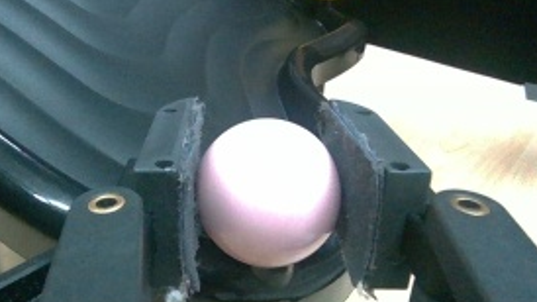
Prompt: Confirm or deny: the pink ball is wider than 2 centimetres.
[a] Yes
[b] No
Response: [a]

